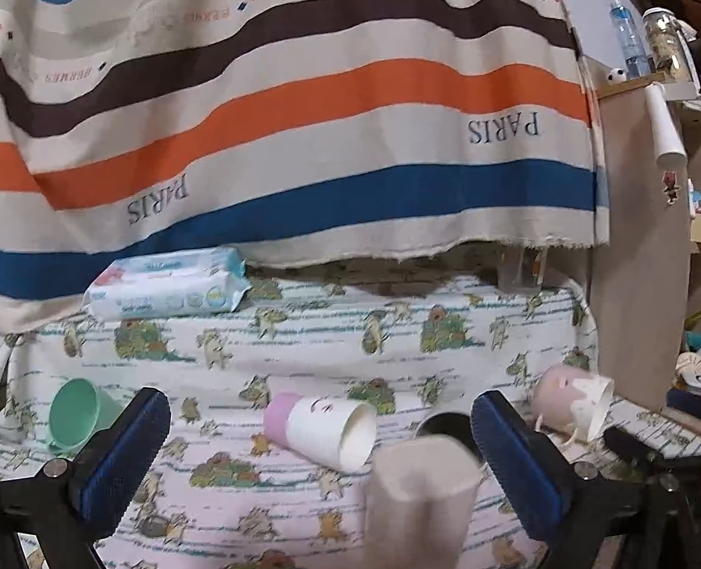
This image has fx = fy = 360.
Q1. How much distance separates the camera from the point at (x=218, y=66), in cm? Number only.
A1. 41.4

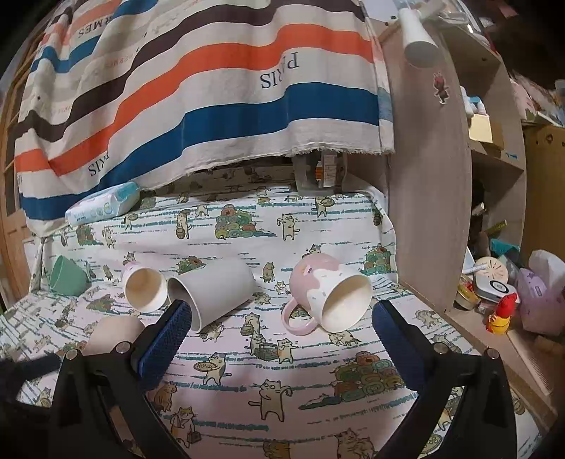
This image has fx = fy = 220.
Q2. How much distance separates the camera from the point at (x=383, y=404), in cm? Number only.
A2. 13.8

